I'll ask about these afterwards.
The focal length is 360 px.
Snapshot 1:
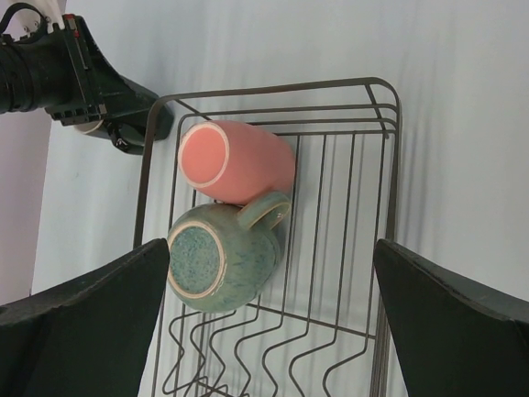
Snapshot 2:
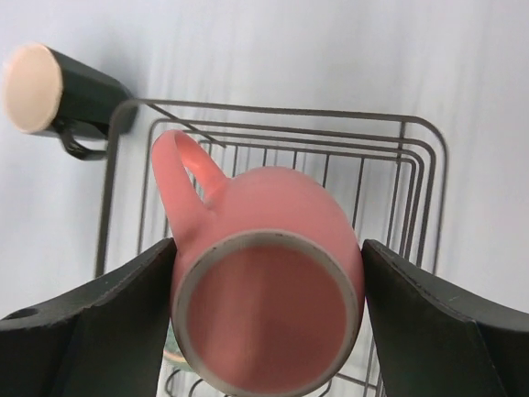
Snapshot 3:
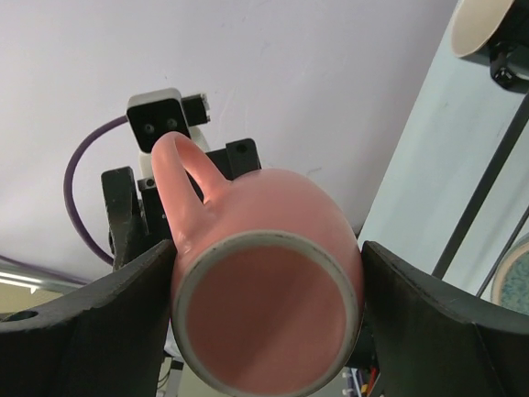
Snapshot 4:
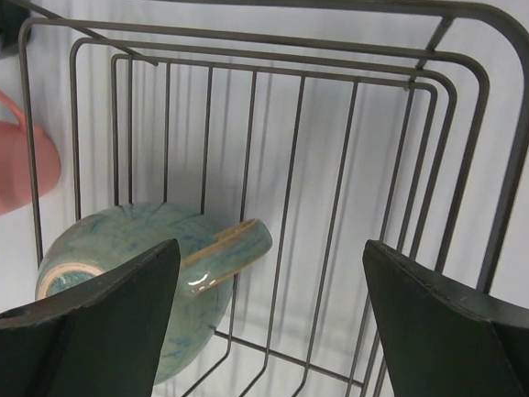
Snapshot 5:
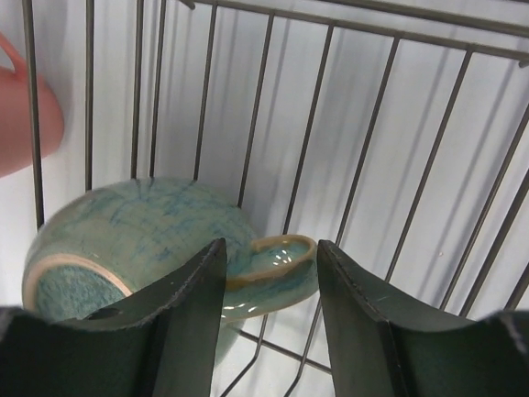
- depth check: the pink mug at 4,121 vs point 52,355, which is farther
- the pink mug at 4,121
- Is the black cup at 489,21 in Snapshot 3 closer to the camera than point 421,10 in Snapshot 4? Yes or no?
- no
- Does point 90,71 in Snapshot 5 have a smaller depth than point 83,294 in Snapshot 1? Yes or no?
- no
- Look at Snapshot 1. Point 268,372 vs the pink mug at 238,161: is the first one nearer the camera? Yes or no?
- no
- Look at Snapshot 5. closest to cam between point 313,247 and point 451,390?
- point 451,390
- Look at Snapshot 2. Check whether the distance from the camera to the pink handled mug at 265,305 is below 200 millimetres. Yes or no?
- yes
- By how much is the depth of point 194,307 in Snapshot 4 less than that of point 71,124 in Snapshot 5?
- 77 millimetres
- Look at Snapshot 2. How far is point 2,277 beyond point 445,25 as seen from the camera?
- 240 millimetres
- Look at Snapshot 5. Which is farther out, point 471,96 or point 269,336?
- point 269,336
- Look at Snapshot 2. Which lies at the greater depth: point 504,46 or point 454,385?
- point 504,46
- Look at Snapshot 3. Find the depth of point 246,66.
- 677 millimetres
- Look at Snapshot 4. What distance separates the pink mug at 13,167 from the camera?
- 275 millimetres
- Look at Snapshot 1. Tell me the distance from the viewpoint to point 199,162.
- 311 millimetres
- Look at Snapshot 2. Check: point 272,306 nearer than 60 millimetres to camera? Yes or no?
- no
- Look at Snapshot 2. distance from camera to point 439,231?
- 291 millimetres
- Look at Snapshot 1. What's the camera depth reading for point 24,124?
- 708 millimetres
